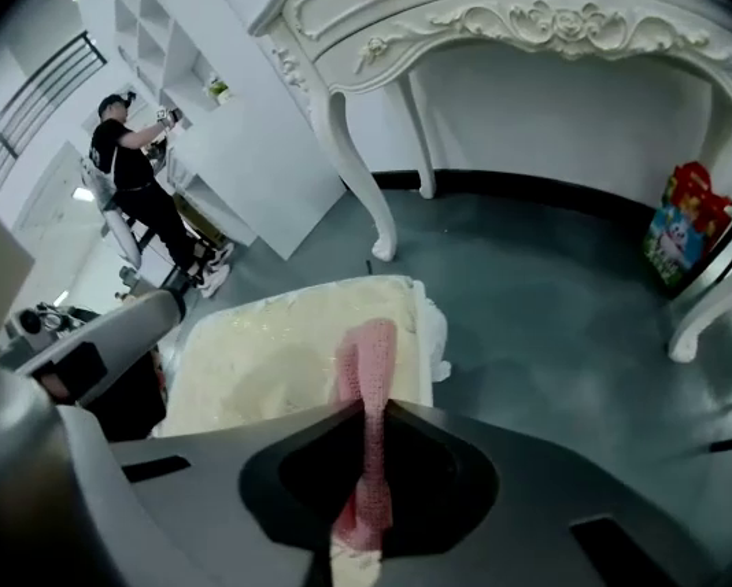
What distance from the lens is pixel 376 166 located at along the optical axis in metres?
0.94

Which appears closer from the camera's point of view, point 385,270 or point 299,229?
point 385,270

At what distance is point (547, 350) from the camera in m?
0.39

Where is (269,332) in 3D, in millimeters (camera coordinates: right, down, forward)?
(-86, 34, 173)

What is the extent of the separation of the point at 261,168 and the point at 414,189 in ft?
2.37

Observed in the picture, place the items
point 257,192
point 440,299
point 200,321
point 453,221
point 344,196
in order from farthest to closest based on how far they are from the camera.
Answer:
point 344,196, point 257,192, point 453,221, point 440,299, point 200,321

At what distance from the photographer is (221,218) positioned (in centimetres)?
123.5

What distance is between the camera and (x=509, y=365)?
1.363 ft

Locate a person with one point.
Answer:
(136, 177)

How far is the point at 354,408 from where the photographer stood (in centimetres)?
9.5

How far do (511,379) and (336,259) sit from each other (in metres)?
0.76

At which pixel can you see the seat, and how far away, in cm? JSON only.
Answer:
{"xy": [254, 354], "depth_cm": 16.7}

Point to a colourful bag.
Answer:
(684, 225)

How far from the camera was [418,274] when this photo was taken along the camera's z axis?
2.180 ft

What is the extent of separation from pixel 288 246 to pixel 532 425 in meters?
1.19

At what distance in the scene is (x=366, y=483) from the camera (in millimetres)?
87

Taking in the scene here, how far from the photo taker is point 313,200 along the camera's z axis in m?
1.07

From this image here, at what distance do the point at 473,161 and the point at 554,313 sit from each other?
605mm

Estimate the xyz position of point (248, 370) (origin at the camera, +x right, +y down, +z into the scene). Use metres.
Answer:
(-0.102, 0.066, 0.160)

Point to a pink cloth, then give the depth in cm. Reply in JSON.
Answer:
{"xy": [365, 369], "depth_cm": 10.2}

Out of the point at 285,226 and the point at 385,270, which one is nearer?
the point at 385,270
